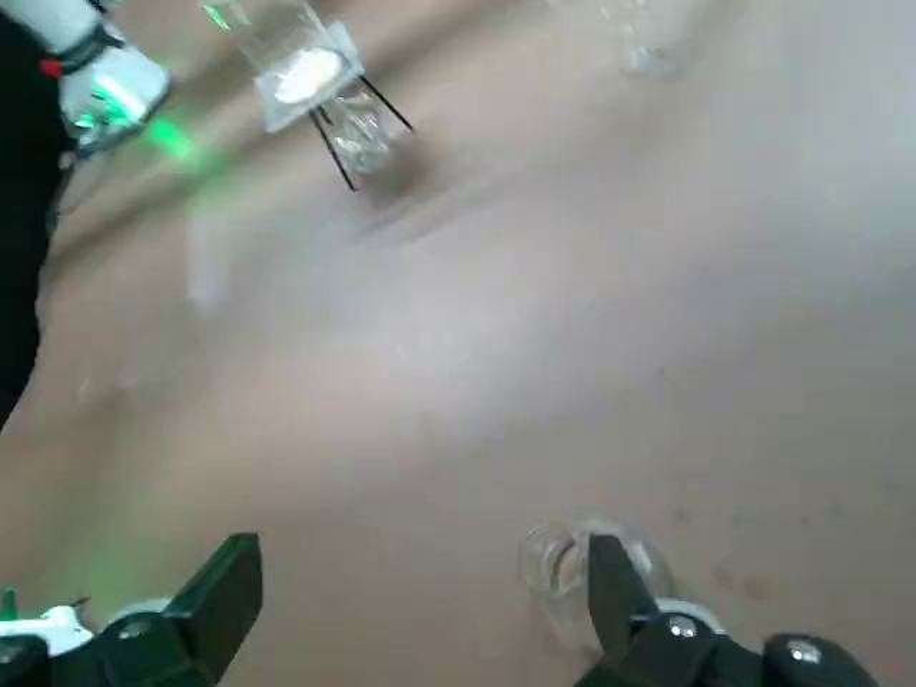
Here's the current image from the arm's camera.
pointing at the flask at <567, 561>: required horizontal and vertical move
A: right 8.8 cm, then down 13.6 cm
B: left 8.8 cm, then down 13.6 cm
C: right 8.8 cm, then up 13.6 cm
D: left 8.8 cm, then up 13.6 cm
A
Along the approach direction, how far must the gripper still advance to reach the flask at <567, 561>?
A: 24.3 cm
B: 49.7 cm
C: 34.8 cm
A
